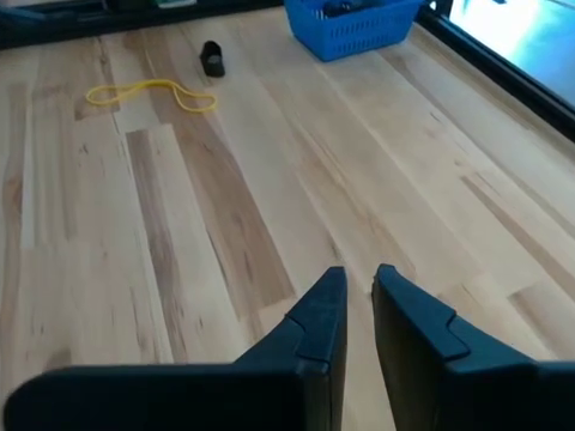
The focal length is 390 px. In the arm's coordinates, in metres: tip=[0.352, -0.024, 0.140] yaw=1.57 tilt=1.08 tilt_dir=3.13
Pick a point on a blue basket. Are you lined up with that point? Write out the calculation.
Blue basket: at (369, 29)
Where the gripper would land, going straight down: (342, 421)
Gap right in the picture: about 0.040 m
Gap up in the picture: about 0.417 m
Picture right, in the arm's axes = (cos(yaw), sin(yaw)) = (cos(1.57), sin(1.57)) = (0.001, 1.000)
Picture up, in the arm's axes = (-sin(yaw), cos(yaw)) = (-1.000, 0.001)
Move = gap right * picture right + gap up * picture up = 0.040 * (0.001, 1.000) + 0.417 * (-1.000, 0.001) = (-0.417, 0.040) m
New position = tip + move = (0.352, -0.024) + (-0.417, 0.040) = (-0.065, 0.016) m
Length of the move = sqrt((-0.417)^2 + 0.040^2) = 0.419 m
Lined up (within 0.02 m)? 0.419 >= 0.02, so no
